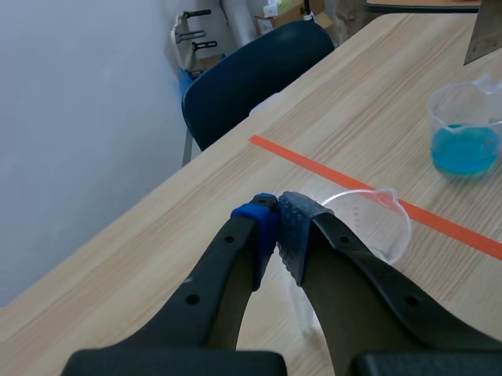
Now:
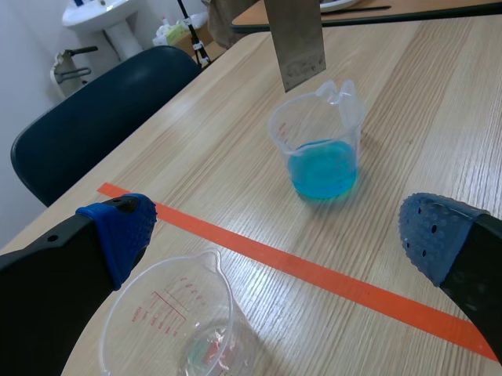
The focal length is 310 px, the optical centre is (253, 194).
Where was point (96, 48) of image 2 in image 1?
[210, 12]
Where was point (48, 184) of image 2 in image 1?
[204, 130]
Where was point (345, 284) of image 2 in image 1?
[475, 239]
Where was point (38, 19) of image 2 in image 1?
out of view
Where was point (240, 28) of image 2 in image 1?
[373, 7]
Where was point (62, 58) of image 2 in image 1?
[181, 19]
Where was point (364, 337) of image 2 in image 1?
[490, 277]
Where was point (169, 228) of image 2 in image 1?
[316, 177]
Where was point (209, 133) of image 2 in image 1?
[347, 105]
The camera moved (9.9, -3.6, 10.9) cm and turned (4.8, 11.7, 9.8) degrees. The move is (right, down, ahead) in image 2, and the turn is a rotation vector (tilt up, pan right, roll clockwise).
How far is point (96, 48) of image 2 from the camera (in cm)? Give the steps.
In image 1: (210, 12)
Lens distortion: small
Corrected for the turn = (210, 12) rotated by (-4.8, -11.7, -9.8) degrees = (117, 51)
Shift in x = 117 - 96 = 21 px
Pixels from centre = 117 - 253 = -136 px
Depth = (focal length · move right - pixels from centre · move ahead) / shift = (310 · 9.9 - (-136) · 10.9) / 21 = (3069 - (-1482.4)) / 21 = 4551.4 / 21 = 216.7 cm
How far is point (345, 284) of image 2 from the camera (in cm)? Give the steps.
In image 1: (475, 239)
Lens distortion: small
Corrected for the turn = (475, 239) rotated by (-4.8, -11.7, -9.8) degrees = (398, 229)
Shift in y = 229 - 284 = -55 px
Pixels from centre = 229 - 194 = 35 px
Depth = (focal length · move down - pixels from centre · move ahead) / shift = (310 · (-3.6) - 35 · 10.9) / (-55) = (-1116 - 381.5) / (-55) = -1497.5 / (-55) = 27.2 cm
